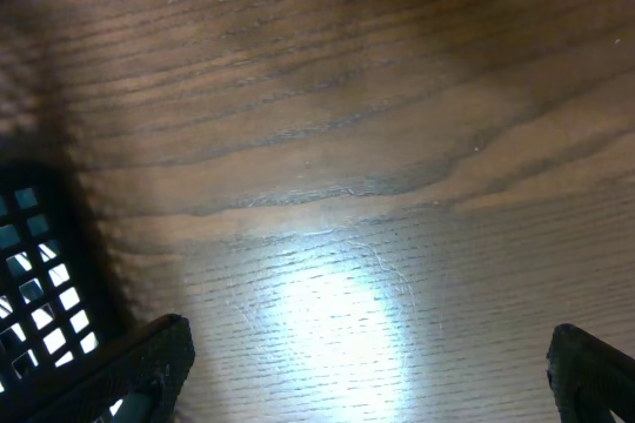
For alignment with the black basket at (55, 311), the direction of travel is left.
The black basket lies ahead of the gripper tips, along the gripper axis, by 61 millimetres.
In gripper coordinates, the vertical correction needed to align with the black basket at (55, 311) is 40 millimetres down.
